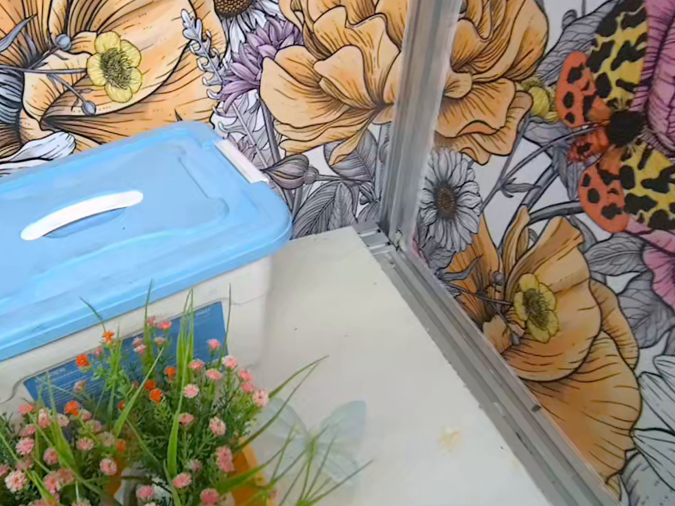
* **closer: pixel 634,20 or pixel 604,396:** pixel 634,20
* **distant one of pixel 482,122, pixel 431,141:** pixel 431,141
* **more distant of pixel 215,295 / pixel 454,236:** pixel 454,236
* **direct distance pixel 482,122–pixel 215,295 (centimetres):** 32.8
* **pixel 443,43 observed depth (centimetres):** 57.6
